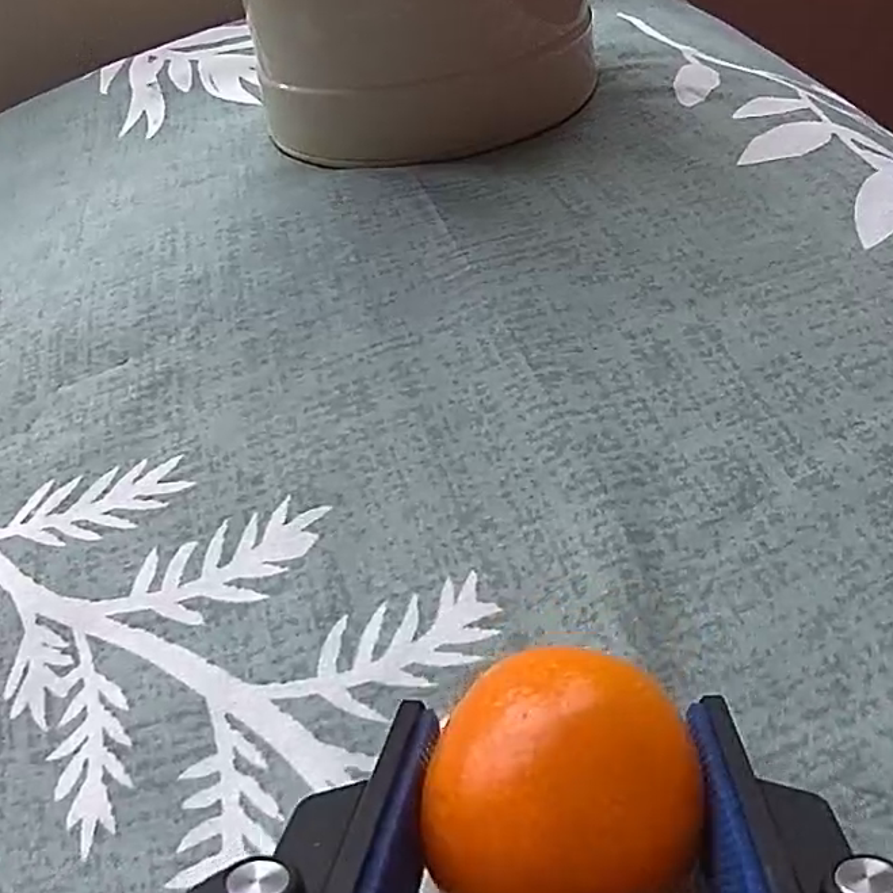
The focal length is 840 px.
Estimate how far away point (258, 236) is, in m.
0.226
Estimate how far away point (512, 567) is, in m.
0.151
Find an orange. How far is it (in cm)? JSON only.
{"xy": [565, 792], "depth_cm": 9.2}
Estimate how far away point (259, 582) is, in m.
0.152
